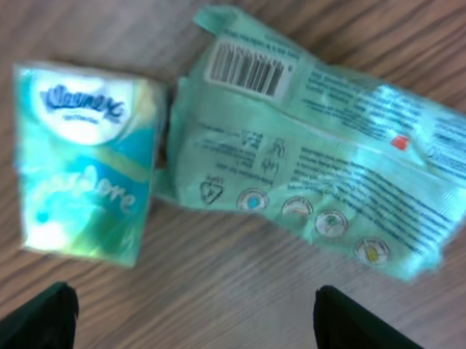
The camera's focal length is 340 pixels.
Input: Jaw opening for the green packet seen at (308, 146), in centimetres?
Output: I'd put it at 6.6 cm.
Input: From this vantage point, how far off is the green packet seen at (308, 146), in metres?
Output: I'd say 0.126 m.
